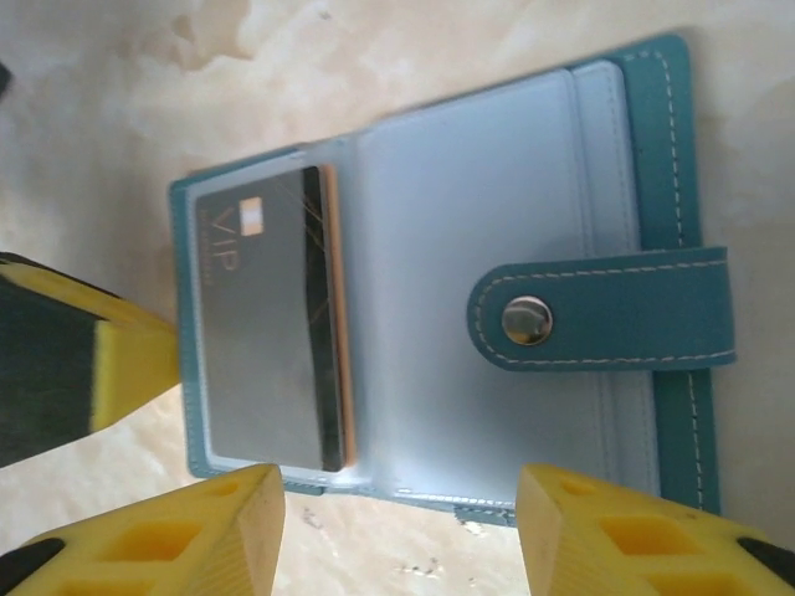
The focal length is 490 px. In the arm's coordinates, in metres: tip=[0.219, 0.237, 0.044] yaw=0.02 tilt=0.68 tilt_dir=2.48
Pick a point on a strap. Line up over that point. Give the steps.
Strap: pixel (621, 311)
Where the gripper would land: (462, 445)
Gap right in the image ≈ 0.036 m
Gap up in the image ≈ 0.033 m
Image right, in the arm's axes = (cos(yaw), sin(yaw)) = (cos(0.02), sin(0.02)) = (1.000, 0.020)
Image up, in the arm's axes = (-sin(yaw), cos(yaw)) = (-0.020, 1.000)
Move = gap right × image right + gap up × image up = 0.036 × (1.000, 0.020) + 0.033 × (-0.020, 1.000) = (0.035, 0.034) m
Goal = tip + move = (0.219, 0.237) + (0.035, 0.034) = (0.254, 0.271) m
Distance to move = √(0.035² + 0.034²) = 0.049 m
Lined up to begin with (within 0.02 m)? 0.049 ≥ 0.02, so no
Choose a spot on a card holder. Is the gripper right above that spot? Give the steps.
Card holder: pixel (497, 224)
Where the gripper would land: (462, 445)
Gap right in the image ≈ 0.008 m
Gap up in the image ≈ 0.052 m
Image right, in the arm's axes = (cos(yaw), sin(yaw)) = (cos(0.02), sin(0.02)) = (1.000, 0.020)
Image up, in the arm's axes = (-sin(yaw), cos(yaw)) = (-0.020, 1.000)
Move = gap right × image right + gap up × image up = 0.008 × (1.000, 0.020) + 0.052 × (-0.020, 1.000) = (0.007, 0.052) m
Goal = tip + move = (0.219, 0.237) + (0.007, 0.052) = (0.226, 0.289) m
Distance to move = √(0.007² + 0.052²) = 0.052 m
Lined up (within 0.02 m)? 0.052 ≥ 0.02, so no
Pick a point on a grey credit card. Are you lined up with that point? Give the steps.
Grey credit card: pixel (261, 323)
Where the gripper would land: (462, 445)
Gap right in the image ≈ -0.063 m
Gap up in the image ≈ 0.026 m
Image right, in the arm's axes = (cos(yaw), sin(yaw)) = (cos(0.02), sin(0.02)) = (1.000, 0.020)
Image up, in the arm's axes = (-sin(yaw), cos(yaw)) = (-0.020, 1.000)
Move = gap right × image right + gap up × image up = -0.063 × (1.000, 0.020) + 0.026 × (-0.020, 1.000) = (-0.064, 0.025) m
Goal = tip + move = (0.219, 0.237) + (-0.064, 0.025) = (0.155, 0.262) m
Distance to move = √((-0.064)² + 0.025²) = 0.069 m
Lined up (within 0.02 m)? 0.069 ≥ 0.02, so no
